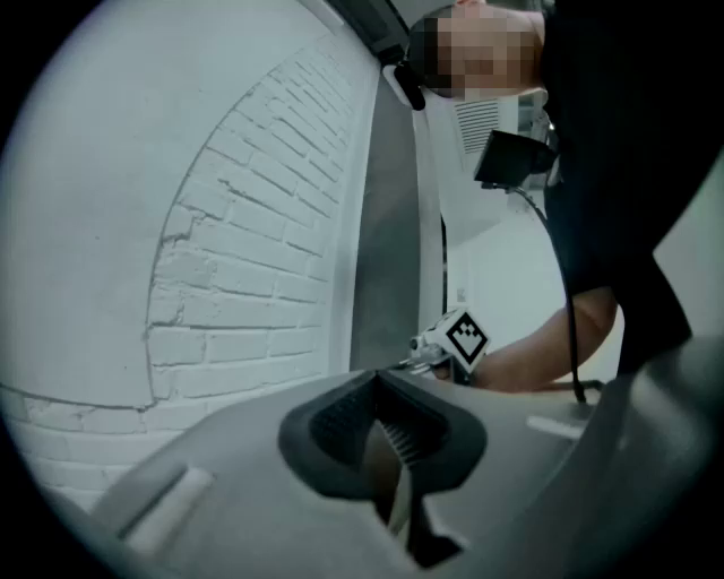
1. For my depth test, please say which of the spot at (304, 150) and the spot at (258, 180) is the farther object.
the spot at (304, 150)
2. farther from camera: the spot at (362, 154) or the spot at (464, 256)?
the spot at (464, 256)
3. Depth to the spot at (397, 313), please. Use m.
0.438 m
4. How far does the camera sit from the spot at (387, 346) in m?
0.436 m
5. I need the actual distance from the spot at (362, 154) to the spot at (407, 181), not the on-screen one. Use m.
0.270 m
